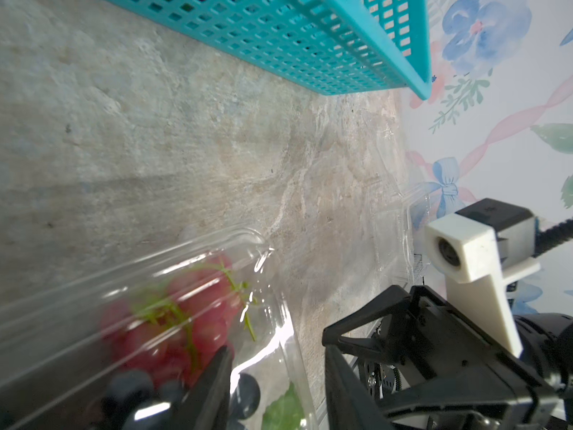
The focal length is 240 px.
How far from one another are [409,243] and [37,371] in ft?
1.975

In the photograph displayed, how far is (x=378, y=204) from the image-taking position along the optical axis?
0.419m

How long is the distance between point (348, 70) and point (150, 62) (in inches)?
5.75

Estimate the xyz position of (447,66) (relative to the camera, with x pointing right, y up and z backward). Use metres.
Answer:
(0.347, 0.300, -0.537)

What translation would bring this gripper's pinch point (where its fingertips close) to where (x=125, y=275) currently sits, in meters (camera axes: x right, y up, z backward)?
(-0.085, 0.022, -0.033)

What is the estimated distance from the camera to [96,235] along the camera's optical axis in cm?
11.8

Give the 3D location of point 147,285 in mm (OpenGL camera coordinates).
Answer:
(-80, -38, -135)

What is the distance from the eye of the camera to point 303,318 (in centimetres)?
24.5

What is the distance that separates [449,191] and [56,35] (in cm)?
67.6

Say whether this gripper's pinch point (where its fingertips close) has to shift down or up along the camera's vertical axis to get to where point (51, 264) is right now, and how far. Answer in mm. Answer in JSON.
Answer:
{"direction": "up", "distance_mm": 31}

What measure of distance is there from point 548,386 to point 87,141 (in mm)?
236

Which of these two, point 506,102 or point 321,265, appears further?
point 506,102

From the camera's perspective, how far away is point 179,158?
0.154 meters

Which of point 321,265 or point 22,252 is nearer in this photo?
point 22,252

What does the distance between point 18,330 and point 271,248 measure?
0.508ft

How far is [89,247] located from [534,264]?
0.224m

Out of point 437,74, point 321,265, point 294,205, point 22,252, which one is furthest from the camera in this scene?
point 437,74

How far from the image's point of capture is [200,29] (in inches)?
5.64

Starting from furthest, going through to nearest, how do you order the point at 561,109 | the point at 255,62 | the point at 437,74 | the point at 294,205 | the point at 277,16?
the point at 437,74 → the point at 561,109 → the point at 294,205 → the point at 255,62 → the point at 277,16

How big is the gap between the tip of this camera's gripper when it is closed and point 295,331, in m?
0.152

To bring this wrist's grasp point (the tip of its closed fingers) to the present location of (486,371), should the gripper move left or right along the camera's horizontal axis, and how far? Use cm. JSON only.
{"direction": "right", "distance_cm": 9.8}

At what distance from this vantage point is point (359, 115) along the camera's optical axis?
14.56 inches

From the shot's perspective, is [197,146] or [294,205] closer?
[197,146]

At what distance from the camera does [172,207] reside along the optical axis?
14.9 centimetres

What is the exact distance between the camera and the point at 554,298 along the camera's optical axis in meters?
0.509

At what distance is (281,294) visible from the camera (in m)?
0.222

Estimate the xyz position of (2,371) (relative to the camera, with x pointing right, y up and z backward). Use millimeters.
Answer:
(-116, -59, -93)
